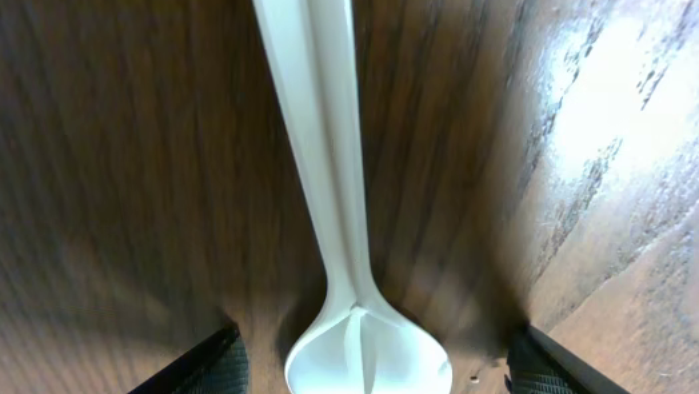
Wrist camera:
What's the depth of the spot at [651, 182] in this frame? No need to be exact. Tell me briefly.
Somewhere near 7 centimeters.
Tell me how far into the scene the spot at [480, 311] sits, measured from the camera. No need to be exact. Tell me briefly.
About 9 centimeters from the camera.
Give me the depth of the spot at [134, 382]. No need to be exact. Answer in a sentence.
I'd say 11 centimeters.
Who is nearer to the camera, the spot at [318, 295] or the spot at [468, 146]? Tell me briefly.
The spot at [468, 146], it seems.
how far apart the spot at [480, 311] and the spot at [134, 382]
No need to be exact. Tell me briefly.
9 centimeters or so.
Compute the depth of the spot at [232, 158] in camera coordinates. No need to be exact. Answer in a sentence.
Its depth is about 7 centimeters.
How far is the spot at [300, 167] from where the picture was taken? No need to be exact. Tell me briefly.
Roughly 7 centimeters from the viewpoint.
